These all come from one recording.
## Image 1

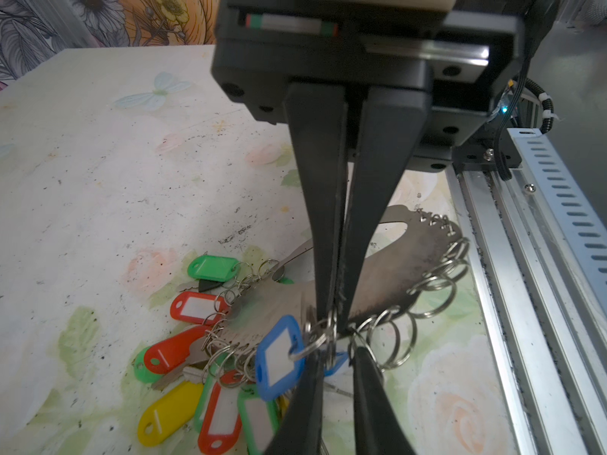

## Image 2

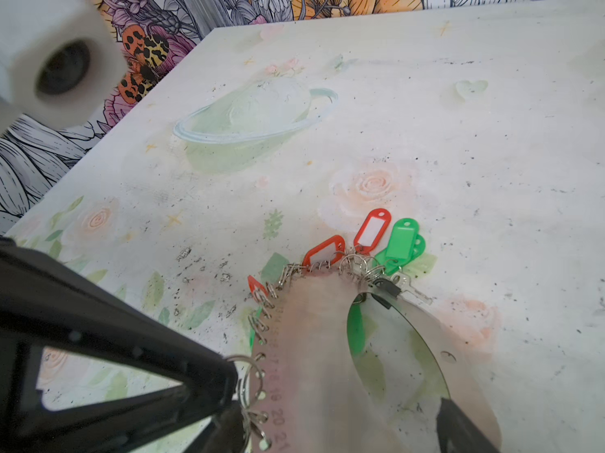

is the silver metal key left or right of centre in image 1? left
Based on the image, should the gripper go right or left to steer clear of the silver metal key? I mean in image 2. left
